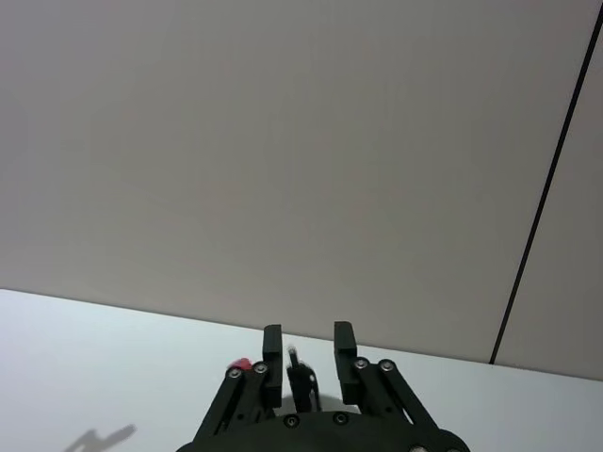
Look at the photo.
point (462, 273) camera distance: 35.3 centimetres
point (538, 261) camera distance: 33.0 centimetres
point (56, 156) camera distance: 39.8 centimetres
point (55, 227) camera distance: 44.9 centimetres
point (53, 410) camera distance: 36.0 centimetres
